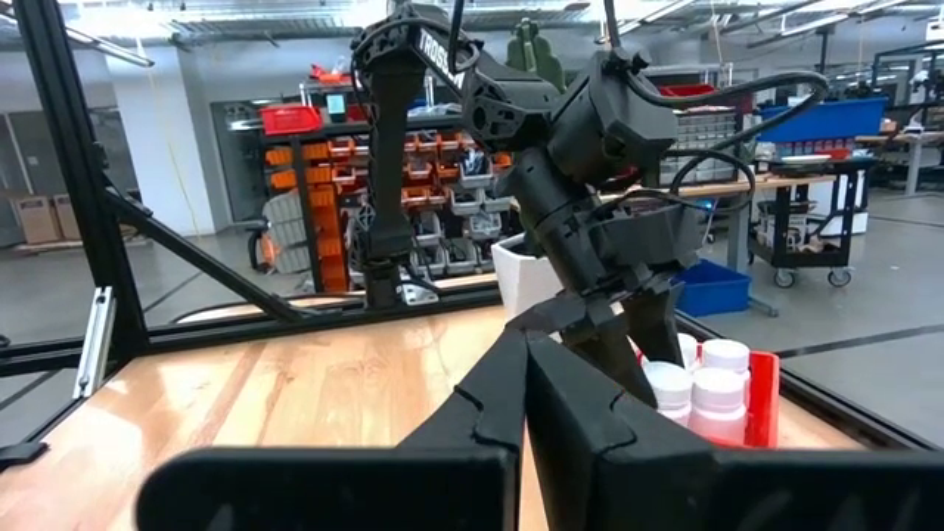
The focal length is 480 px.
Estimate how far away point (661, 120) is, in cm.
31.7
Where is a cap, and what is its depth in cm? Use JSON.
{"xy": [726, 354], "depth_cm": 38.1}
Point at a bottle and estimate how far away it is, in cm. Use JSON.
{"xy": [719, 412], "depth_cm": 35.1}
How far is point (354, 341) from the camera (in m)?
0.666
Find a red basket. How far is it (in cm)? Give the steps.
Location: (286, 118)
Edge pixels: (262, 122), (318, 116)
Size in pixels = √((318 - 262)² + (122 - 116)²) = 56 px
Real size ≈ 29.5 cm
Distance from the camera = focal length · real size / size in pixels = 480 · 29.5 / 56 = 252.9 cm
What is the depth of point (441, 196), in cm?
251.2
